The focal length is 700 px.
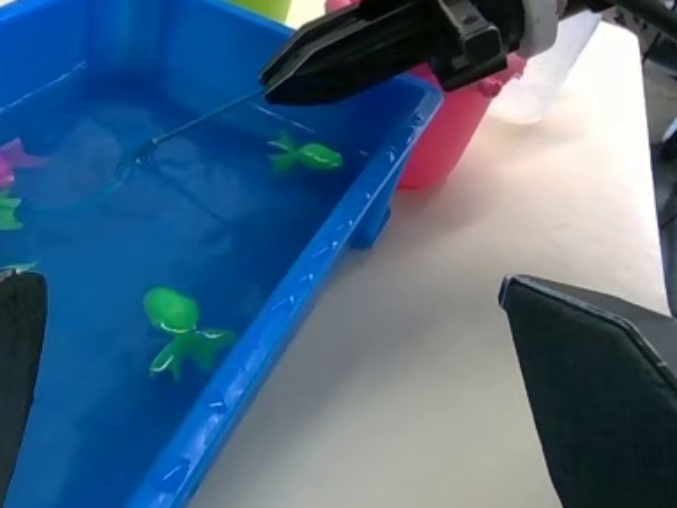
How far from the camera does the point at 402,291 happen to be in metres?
0.305

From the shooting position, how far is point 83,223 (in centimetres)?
27.1

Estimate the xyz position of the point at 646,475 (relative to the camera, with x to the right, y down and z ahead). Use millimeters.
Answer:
(29, 21, 69)

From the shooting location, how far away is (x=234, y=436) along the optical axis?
0.731 feet

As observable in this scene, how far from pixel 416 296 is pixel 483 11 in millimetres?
120

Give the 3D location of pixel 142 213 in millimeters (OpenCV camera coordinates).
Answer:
(-83, -17, 286)

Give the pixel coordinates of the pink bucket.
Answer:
[446,123]

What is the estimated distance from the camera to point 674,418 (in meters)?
0.066

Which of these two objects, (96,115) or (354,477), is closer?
(354,477)

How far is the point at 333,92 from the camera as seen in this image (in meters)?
0.277

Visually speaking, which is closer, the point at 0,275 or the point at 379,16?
the point at 0,275

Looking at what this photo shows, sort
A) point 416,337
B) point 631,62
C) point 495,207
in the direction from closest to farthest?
point 416,337, point 495,207, point 631,62

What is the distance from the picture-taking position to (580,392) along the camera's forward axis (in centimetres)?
8.1

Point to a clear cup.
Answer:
(554, 68)

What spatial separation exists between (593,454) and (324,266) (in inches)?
5.26

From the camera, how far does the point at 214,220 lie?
294mm

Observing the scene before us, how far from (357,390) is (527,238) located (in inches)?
6.37

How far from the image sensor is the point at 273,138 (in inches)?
13.60

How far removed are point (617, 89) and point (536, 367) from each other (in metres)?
0.527
